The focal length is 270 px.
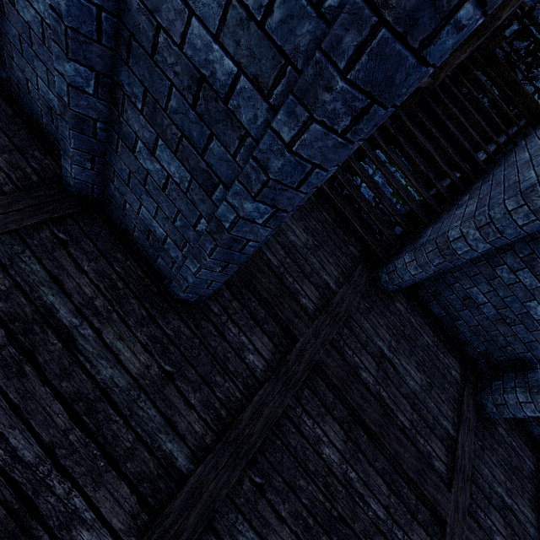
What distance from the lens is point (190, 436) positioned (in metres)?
2.43

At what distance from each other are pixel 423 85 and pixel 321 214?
2.91 metres

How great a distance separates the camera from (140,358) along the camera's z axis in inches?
98.3

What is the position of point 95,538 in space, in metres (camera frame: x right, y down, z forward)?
(-1.21, 1.87, 1.88)

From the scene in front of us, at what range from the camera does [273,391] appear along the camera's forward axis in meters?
3.00

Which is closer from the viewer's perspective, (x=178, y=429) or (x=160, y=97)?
(x=160, y=97)

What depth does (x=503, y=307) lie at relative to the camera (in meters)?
4.72

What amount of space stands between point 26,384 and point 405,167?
20.9ft

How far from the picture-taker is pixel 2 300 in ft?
7.12

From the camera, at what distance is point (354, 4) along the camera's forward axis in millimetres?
925

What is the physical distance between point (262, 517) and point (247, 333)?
5.51ft

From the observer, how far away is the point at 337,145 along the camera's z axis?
130 centimetres

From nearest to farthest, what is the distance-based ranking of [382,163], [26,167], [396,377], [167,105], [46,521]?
[167,105] < [46,521] < [26,167] < [396,377] < [382,163]

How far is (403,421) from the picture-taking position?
3.87 m

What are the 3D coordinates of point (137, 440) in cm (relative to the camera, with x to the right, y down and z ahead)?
(-110, 140, 223)

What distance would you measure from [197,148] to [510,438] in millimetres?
7218

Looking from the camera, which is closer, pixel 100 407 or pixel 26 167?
pixel 100 407

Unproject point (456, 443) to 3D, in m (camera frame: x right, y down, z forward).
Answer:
(2.93, 2.72, 4.23)

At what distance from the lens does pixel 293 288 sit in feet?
12.7

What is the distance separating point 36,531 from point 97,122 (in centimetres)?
288

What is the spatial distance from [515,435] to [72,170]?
823 cm

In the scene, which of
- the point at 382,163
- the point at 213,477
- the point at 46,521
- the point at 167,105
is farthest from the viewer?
the point at 382,163

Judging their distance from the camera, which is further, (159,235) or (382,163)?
(382,163)
